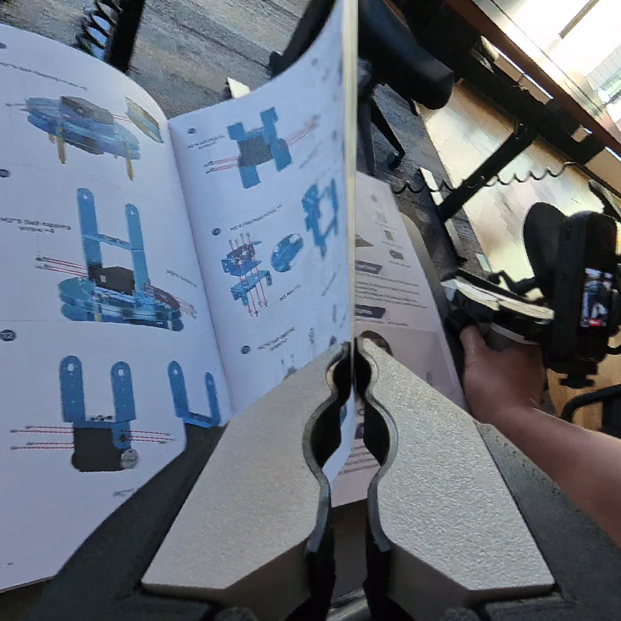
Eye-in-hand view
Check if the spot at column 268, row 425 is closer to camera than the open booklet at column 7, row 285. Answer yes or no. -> Yes
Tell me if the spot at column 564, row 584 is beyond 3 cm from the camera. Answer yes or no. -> Yes
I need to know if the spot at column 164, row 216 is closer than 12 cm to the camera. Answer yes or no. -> No
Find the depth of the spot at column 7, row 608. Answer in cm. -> About 15 cm
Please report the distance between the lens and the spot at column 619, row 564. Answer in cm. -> About 6 cm
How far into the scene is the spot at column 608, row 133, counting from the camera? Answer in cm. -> About 145 cm
